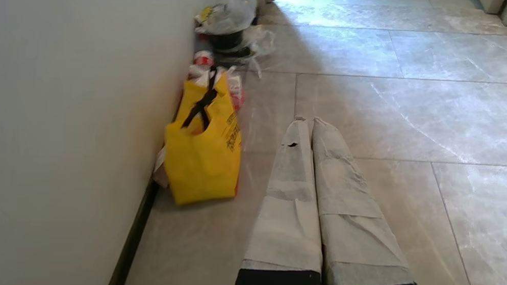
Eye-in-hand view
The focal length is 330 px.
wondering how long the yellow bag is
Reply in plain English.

It's about 29.7 cm long.

